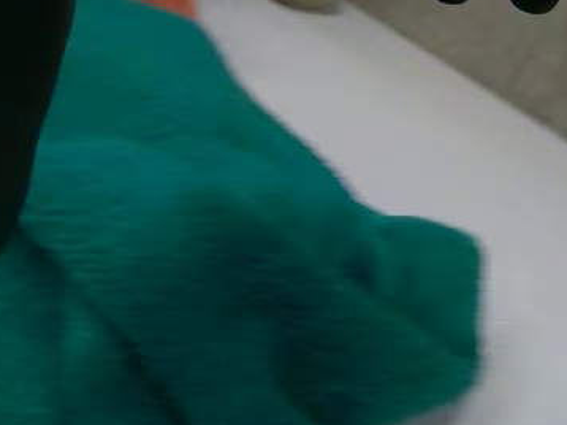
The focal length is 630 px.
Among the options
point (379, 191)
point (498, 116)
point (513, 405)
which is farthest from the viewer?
point (498, 116)

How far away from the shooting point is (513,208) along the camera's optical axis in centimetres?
49.4

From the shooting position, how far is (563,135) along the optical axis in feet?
2.27

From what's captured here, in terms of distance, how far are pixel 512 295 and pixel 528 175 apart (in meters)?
0.21

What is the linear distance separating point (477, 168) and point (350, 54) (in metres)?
0.21

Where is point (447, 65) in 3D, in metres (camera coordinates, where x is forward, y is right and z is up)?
(0.770, 0.206, 0.183)

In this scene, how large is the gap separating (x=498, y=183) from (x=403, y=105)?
5.09 inches

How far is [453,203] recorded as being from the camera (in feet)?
1.53

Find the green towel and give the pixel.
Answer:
(203, 325)

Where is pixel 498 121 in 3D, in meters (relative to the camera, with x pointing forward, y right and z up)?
(0.663, 0.234, 0.099)

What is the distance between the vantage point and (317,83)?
570 millimetres

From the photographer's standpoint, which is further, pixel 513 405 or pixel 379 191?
pixel 379 191

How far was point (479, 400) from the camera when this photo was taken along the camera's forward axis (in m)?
0.30

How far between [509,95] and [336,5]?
24.9 cm

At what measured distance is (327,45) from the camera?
66.6 centimetres

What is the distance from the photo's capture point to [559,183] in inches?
22.67

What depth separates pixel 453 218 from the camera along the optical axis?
0.45 meters
